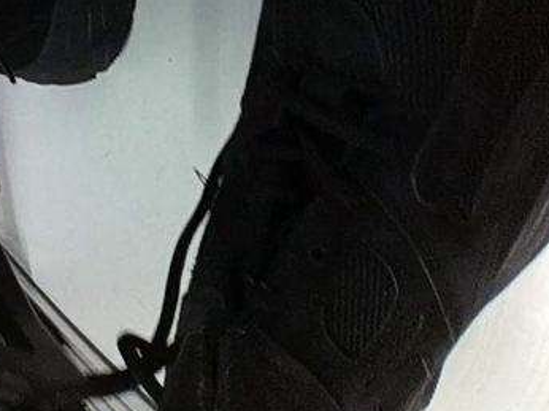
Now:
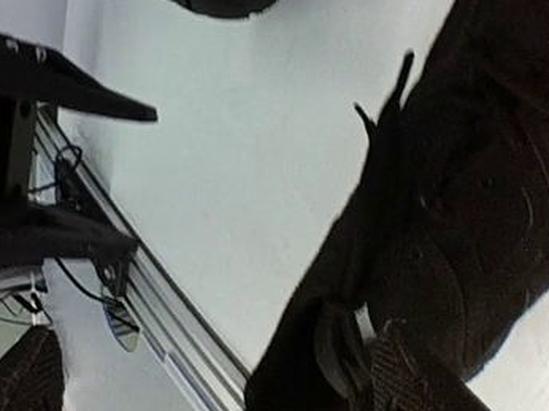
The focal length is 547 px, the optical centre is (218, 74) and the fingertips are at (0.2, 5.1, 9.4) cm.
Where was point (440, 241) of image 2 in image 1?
[275, 331]
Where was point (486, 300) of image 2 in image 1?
[363, 381]
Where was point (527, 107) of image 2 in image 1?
[354, 147]
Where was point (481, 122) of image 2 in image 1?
[302, 173]
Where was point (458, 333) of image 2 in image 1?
out of view
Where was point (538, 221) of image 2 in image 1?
[406, 282]
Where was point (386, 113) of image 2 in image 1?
[215, 167]
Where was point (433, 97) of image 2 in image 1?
[244, 149]
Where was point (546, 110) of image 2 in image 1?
[381, 146]
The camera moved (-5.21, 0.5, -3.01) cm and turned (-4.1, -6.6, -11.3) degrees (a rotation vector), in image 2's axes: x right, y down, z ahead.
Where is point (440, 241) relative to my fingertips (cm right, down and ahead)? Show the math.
In image 1: (275, 331)
Lens distortion: too large to triangulate
Estimated depth ≈ 15.7 cm
Right of the camera ≈ 7.0 cm
Down from the camera ≈ 5.3 cm
Offset = (right, down, depth) - fingertips = (7.0, 5.3, 15.7) - (0.2, 5.1, 9.4) = (6.8, 0.2, 6.3) cm
Would the fingertips close on that exact spot? no
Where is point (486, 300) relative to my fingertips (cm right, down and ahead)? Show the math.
In image 1: (363, 381)
Lens distortion: too large to triangulate
Estimated depth ≈ 15.7 cm
Right of the camera ≈ 8.9 cm
Down from the camera ≈ 7.6 cm
Offset = (right, down, depth) - fingertips = (8.9, 7.6, 15.7) - (0.2, 5.1, 9.4) = (8.7, 2.5, 6.3) cm
Would the fingertips close on that exact spot? no
